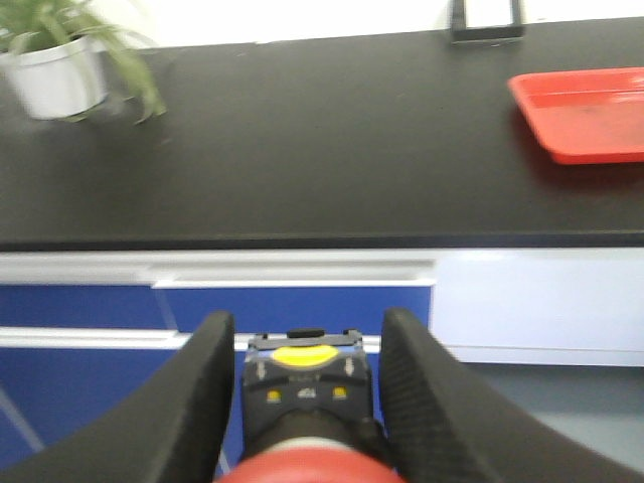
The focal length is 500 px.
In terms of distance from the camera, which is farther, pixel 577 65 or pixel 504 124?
pixel 577 65

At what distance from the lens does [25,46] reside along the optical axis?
0.899 m

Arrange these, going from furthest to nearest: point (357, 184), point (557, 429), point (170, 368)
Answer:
point (557, 429), point (357, 184), point (170, 368)

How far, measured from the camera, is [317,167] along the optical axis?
2.387 feet

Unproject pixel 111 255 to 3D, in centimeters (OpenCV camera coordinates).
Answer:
(-26.5, 4.9, 66.7)

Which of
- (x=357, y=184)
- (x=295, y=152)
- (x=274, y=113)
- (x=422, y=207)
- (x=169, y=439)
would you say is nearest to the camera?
(x=169, y=439)

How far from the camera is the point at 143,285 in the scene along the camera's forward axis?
2.341 feet

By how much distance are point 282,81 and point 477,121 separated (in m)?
0.406

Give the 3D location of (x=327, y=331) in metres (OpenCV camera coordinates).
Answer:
(0.026, 0.167, 0.736)

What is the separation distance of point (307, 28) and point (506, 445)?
1.221 m

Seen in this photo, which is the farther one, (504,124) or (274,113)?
(274,113)

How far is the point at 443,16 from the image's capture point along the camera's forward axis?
1145 millimetres

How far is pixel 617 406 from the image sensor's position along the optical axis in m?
1.200

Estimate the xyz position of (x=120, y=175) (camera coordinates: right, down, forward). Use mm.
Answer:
(-293, -67, 773)

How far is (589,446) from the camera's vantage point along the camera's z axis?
1133mm

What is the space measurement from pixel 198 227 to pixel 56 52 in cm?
49.6

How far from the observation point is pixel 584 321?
1102mm

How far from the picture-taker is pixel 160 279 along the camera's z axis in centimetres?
69.8

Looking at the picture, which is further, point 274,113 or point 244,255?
point 274,113

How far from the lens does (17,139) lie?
2.994ft

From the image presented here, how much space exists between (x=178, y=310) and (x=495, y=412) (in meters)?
0.705

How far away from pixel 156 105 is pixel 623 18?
101.7 cm

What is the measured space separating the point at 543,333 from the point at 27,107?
1.195 m
